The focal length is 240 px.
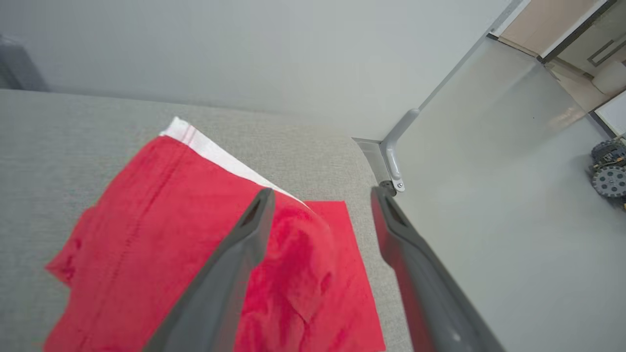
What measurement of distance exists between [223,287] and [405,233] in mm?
57

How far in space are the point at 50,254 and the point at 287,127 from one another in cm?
26.6

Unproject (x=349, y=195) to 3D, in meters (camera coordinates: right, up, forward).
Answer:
(0.048, -0.026, 0.314)

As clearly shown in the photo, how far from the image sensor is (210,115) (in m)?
0.298

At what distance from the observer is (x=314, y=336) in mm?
198

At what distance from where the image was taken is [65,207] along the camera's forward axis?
187 mm

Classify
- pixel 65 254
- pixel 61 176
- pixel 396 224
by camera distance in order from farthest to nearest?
pixel 61 176 > pixel 65 254 > pixel 396 224

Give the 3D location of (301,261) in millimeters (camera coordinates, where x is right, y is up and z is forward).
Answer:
(-10, -77, 214)

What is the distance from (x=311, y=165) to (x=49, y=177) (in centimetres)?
25.4

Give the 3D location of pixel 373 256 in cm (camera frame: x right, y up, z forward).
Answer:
(6.9, -9.2, 27.4)

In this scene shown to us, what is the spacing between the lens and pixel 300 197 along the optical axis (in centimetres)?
28.1

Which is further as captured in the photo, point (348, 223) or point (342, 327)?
point (348, 223)

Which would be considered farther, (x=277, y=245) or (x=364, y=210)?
(x=364, y=210)

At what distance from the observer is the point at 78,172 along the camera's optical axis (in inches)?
8.04

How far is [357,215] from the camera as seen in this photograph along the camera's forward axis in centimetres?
29.9

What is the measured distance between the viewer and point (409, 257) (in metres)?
0.072

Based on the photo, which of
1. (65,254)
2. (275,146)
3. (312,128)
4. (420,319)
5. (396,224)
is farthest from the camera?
(312,128)

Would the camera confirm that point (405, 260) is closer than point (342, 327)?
Yes

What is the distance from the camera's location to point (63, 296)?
160mm

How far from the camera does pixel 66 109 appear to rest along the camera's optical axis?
234 millimetres

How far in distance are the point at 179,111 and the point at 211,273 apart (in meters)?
0.274

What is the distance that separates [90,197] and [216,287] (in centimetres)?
21.0
